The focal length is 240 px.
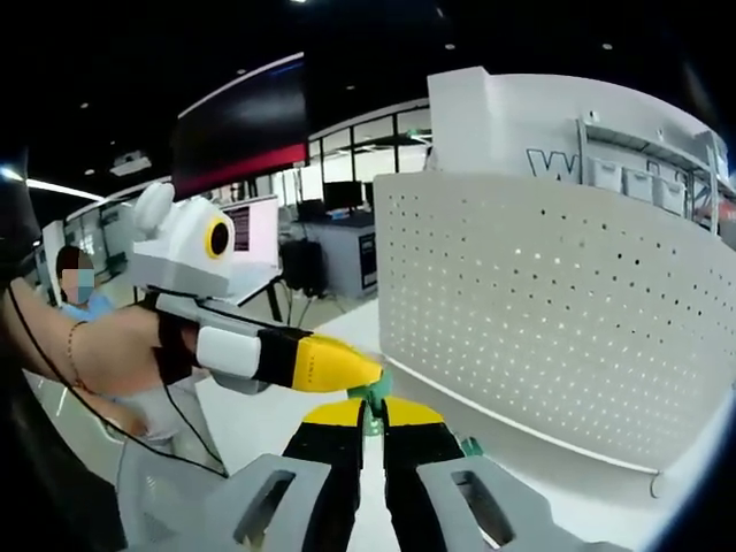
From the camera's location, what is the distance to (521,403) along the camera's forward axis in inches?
11.63

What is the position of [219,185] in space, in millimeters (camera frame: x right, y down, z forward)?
(-472, -306, 596)

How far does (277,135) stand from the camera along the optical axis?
1.645 feet

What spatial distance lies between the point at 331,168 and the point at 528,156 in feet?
13.124

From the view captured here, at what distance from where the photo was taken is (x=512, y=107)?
5.817 ft

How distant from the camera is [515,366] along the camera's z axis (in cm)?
29.3

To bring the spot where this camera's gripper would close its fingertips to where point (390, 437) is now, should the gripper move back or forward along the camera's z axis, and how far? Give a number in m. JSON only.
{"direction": "back", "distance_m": 0.055}

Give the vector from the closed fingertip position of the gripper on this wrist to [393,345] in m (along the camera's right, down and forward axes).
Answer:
(0.032, 0.068, 0.354)

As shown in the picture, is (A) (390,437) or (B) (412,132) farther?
(B) (412,132)

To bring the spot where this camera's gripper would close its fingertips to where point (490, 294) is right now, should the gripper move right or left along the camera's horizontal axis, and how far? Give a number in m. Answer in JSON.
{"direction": "right", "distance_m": 0.147}

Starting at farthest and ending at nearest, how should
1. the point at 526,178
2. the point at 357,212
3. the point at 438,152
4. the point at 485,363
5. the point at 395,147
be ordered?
1. the point at 395,147
2. the point at 357,212
3. the point at 438,152
4. the point at 485,363
5. the point at 526,178

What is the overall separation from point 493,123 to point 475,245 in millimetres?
2589

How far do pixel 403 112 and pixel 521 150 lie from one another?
2.204 metres

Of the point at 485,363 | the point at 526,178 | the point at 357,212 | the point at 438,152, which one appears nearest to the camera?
the point at 526,178

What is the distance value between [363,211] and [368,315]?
9.653 feet

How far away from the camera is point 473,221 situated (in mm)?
285

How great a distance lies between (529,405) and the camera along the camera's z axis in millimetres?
285

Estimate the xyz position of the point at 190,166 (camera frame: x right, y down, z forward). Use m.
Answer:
(-0.616, -0.402, 0.577)

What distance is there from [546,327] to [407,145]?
396.6 cm

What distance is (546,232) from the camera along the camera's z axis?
0.219 metres

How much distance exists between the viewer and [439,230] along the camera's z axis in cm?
32.8

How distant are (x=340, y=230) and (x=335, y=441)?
8.013 feet

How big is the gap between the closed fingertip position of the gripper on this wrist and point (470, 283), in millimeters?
233

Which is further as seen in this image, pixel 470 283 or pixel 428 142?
pixel 428 142

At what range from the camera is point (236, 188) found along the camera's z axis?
321.5 centimetres

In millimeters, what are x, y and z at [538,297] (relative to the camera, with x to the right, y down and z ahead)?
(203, 15, 248)

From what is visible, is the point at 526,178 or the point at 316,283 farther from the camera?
the point at 316,283
